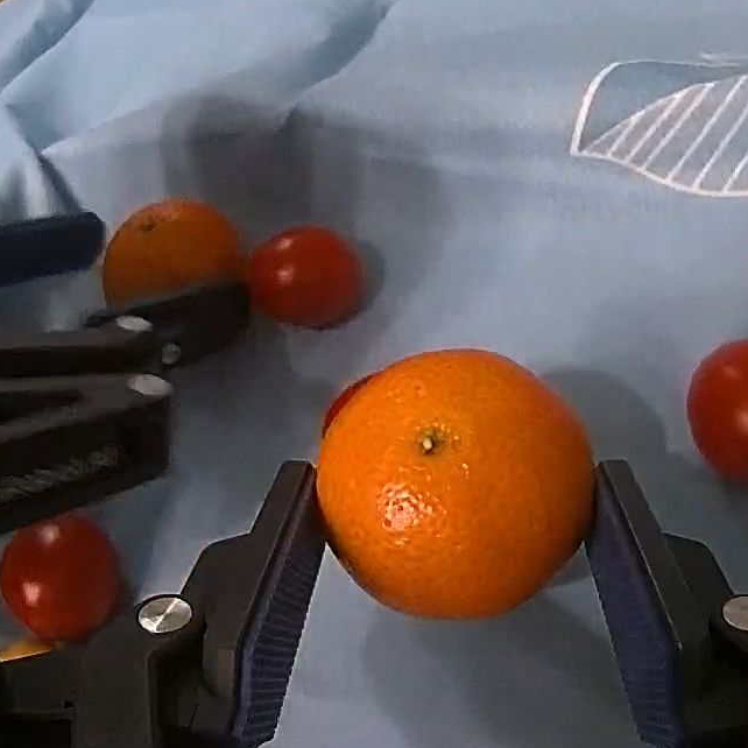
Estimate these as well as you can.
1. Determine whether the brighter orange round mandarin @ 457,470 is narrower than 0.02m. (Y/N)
N.
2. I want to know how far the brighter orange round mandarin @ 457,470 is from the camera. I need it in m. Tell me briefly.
The camera is separated from the brighter orange round mandarin @ 457,470 by 0.097m.
